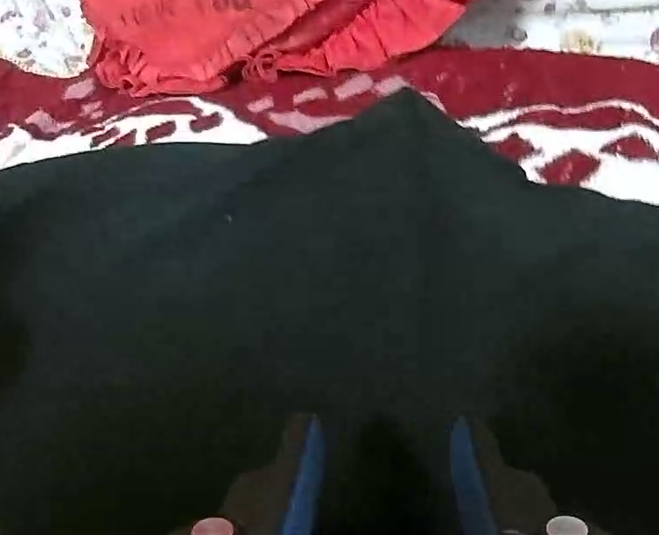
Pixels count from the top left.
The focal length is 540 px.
Depth to the spot at pixel 150,341, please. Answer in cm.
17.8 centimetres.
Tell me how far it is between the spot at pixel 108,531 and the spot at pixel 491,369. Answer in cm.
12.5 centimetres.
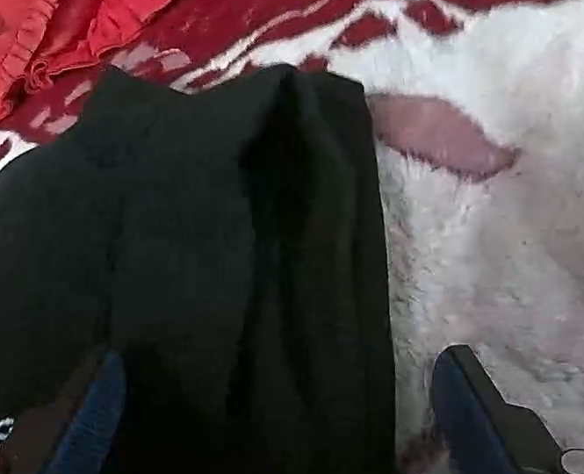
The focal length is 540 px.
Depth to the spot at pixel 140,15, please. Answer in cm.
30.9 centimetres.
Tell me how far it is between the spot at pixel 140,15 and the spot at pixel 441,434. Answer in cm.
29.6 centimetres.
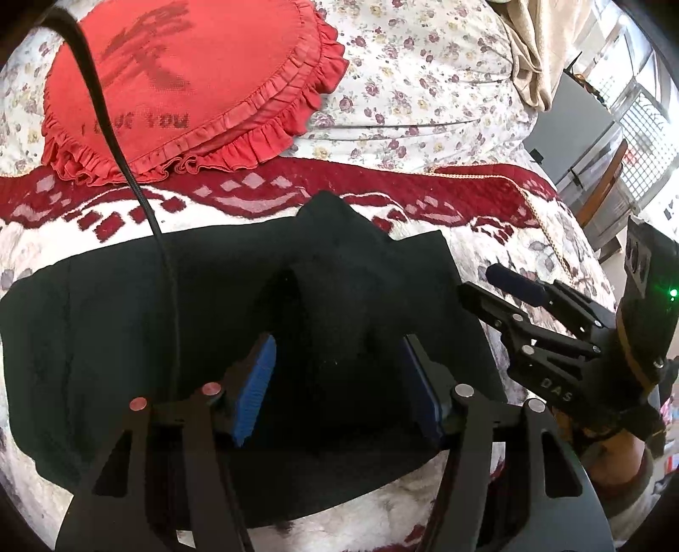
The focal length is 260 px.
Depth to the spot at pixel 166,324, please. Answer in cm.
11.9 centimetres.
Tell me how far it is between the spot at pixel 259,122 and the spot at pixel 434,168. Answer in cm.
38.2 centimetres.
